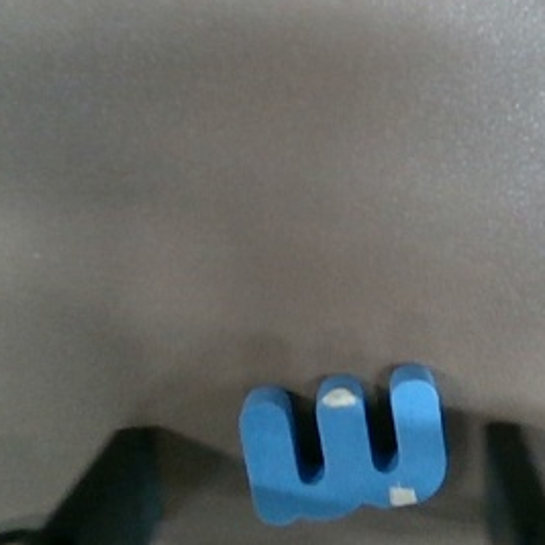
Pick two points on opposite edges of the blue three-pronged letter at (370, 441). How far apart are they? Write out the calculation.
True size ≈ 3.7 cm
Edges: (243, 462), (445, 430)
Apparent size = √((445 - 243)² + (462 - 430)²) = 205 px
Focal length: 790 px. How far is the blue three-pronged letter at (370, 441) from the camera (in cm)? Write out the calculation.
Depth = focal length × true size / apparent size = 790 × 3.7 / 205 = 14.3 cm
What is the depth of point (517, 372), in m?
0.149
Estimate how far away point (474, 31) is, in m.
0.142
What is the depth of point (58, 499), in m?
0.153
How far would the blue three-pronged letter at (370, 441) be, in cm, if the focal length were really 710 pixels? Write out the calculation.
Depth = focal length × true size / apparent size = 710 × 3.7 / 205 = 12.8 cm
